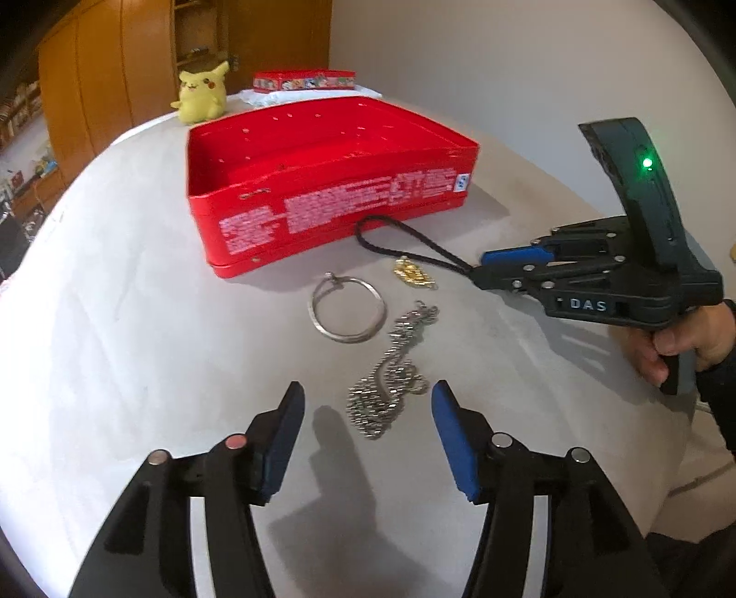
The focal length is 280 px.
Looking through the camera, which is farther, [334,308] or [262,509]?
[334,308]

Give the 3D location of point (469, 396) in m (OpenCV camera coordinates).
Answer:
(0.055, 0.045, 0.142)

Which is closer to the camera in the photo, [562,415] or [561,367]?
[562,415]

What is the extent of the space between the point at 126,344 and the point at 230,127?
0.282 meters

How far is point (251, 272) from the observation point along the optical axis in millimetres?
185

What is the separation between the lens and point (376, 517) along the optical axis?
4.01 inches

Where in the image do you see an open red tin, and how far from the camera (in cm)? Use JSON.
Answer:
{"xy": [321, 202], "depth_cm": 17.9}

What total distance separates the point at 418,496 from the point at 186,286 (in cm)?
19.6

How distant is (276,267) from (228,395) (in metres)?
0.096

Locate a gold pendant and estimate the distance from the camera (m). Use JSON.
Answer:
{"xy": [414, 274], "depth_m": 0.190}

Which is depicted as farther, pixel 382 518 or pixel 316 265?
pixel 316 265

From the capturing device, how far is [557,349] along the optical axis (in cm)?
16.4

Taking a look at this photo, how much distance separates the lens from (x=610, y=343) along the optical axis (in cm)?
17.0

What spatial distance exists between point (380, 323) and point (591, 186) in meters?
1.042

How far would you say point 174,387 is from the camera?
12.9 cm

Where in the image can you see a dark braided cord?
(405, 245)

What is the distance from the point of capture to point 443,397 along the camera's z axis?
99 mm

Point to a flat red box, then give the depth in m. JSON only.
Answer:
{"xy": [303, 83], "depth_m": 0.545}

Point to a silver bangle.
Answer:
(347, 310)

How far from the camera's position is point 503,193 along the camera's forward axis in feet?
0.973

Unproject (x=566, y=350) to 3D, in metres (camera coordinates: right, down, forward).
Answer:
(0.142, 0.027, 0.164)

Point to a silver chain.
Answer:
(389, 382)

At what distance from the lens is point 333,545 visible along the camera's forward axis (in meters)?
0.092
